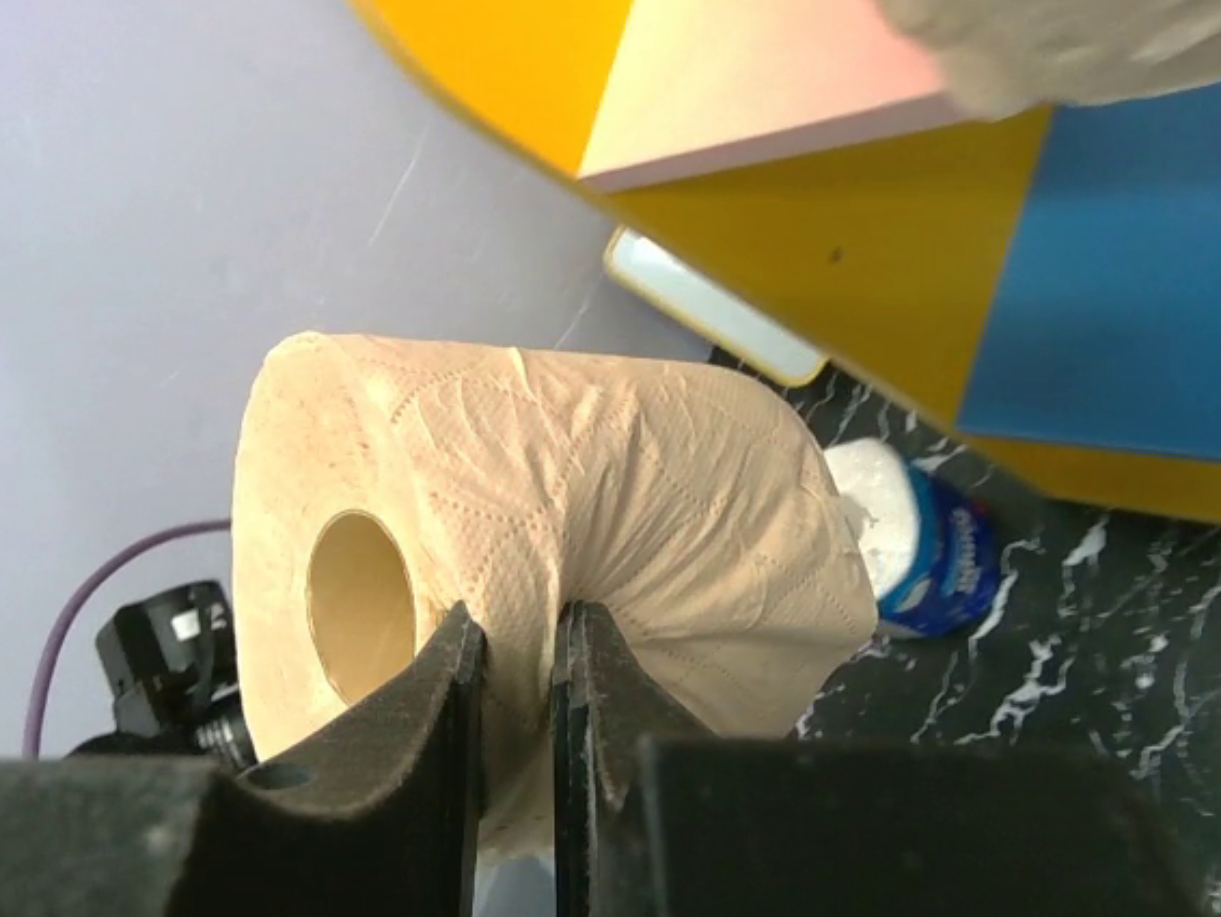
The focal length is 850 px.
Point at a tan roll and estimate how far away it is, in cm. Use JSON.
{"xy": [423, 475], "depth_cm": 13.6}
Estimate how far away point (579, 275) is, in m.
0.74
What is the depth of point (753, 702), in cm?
17.8
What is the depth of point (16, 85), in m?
0.49
